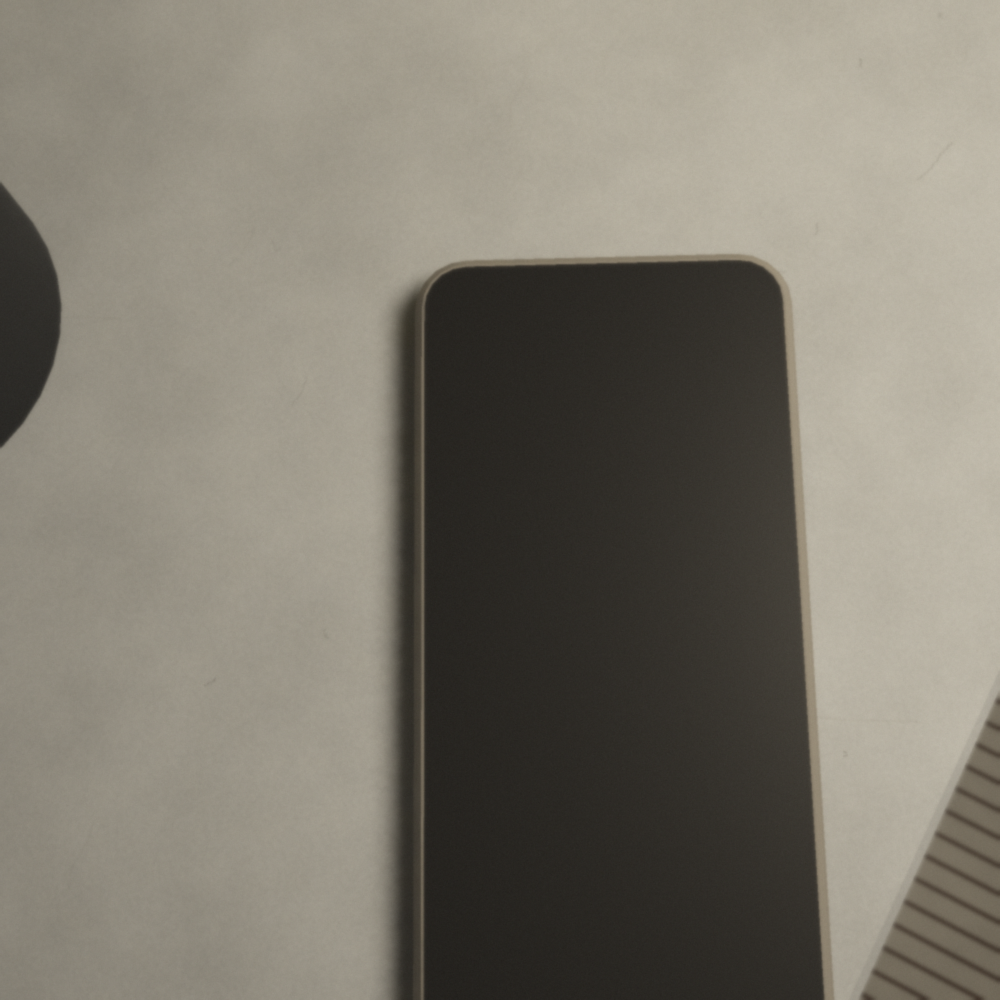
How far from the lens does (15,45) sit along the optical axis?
1.083ft

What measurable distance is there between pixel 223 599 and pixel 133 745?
32 millimetres

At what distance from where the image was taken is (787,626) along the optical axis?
286mm

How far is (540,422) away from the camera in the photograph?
0.974 ft

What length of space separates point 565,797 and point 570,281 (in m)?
0.10

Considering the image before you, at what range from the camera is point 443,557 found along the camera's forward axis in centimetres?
29.1

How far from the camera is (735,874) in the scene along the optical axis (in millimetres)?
275

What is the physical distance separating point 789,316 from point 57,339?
14.7cm

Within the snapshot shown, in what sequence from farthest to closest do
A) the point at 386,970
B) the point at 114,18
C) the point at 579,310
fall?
1. the point at 114,18
2. the point at 579,310
3. the point at 386,970

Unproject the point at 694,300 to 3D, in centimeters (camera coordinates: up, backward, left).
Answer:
(3.9, -30.2, -3.8)

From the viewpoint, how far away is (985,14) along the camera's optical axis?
12.74 inches

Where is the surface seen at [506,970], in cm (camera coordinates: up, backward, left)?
(-8.3, -27.3, -0.1)

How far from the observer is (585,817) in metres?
0.28

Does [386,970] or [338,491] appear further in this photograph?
[338,491]

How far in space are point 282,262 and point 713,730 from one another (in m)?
0.13

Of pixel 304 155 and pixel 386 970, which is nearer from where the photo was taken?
pixel 386 970

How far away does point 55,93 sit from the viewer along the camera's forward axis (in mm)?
327

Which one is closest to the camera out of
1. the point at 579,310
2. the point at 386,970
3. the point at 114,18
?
the point at 386,970

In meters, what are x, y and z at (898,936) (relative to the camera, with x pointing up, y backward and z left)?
(-0.324, -1.142, -0.296)

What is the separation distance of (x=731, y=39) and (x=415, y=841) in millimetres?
177

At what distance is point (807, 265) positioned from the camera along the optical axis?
1.022 ft

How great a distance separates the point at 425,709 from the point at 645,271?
9.6 cm

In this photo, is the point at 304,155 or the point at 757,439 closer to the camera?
the point at 757,439
